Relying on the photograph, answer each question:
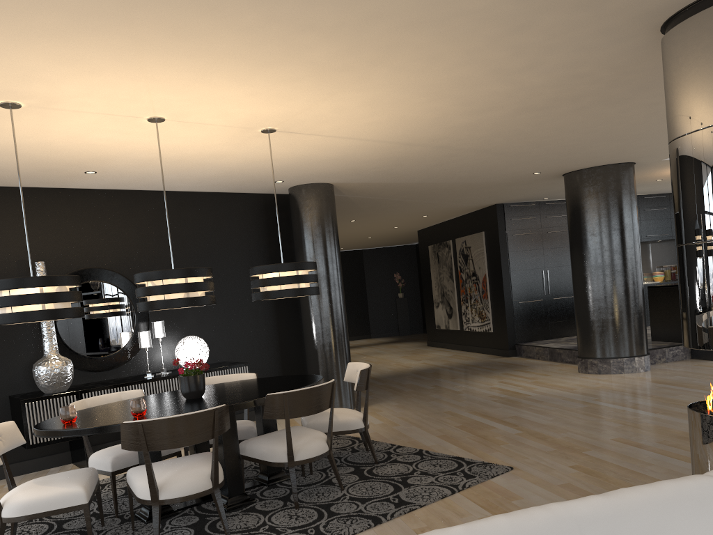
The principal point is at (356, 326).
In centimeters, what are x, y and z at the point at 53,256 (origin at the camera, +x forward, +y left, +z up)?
(606, 299, 69)

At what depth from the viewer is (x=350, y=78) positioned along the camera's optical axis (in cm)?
385

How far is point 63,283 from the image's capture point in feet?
12.0

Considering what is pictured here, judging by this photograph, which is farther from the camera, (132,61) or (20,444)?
(20,444)

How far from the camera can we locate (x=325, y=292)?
7.28 metres

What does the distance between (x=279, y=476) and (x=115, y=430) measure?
1.48m

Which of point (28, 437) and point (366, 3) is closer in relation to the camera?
point (366, 3)

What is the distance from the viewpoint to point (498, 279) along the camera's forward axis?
435 inches

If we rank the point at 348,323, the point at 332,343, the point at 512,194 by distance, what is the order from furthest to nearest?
the point at 348,323
the point at 512,194
the point at 332,343

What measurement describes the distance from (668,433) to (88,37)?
4.93 metres

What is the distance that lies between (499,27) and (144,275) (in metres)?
2.64

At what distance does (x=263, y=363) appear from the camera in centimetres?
749

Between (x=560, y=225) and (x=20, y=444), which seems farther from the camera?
(x=560, y=225)

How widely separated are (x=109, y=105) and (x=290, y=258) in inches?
156

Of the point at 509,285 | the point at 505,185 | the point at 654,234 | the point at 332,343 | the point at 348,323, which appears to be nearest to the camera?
the point at 332,343

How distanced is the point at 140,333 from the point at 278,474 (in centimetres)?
243

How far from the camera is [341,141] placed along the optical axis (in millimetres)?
5405

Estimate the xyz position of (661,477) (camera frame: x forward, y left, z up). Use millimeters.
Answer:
(4027, -1996, -989)

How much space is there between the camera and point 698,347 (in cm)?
344

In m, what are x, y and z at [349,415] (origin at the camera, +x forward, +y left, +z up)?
(4.94, 0.06, -0.72)

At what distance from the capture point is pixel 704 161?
128 inches

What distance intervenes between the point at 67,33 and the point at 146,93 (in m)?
0.89

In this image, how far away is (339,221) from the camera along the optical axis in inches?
438
